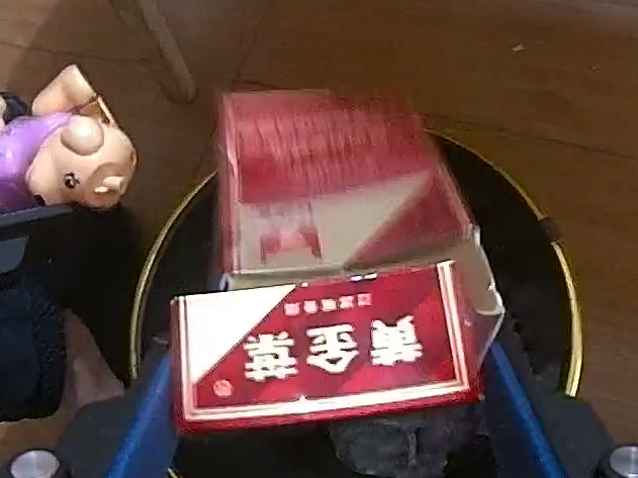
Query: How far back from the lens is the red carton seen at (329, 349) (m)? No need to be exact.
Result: Maybe 0.11m.
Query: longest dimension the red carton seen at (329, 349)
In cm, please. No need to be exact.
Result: Maybe 5cm.
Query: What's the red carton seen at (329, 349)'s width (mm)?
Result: Around 26mm across.
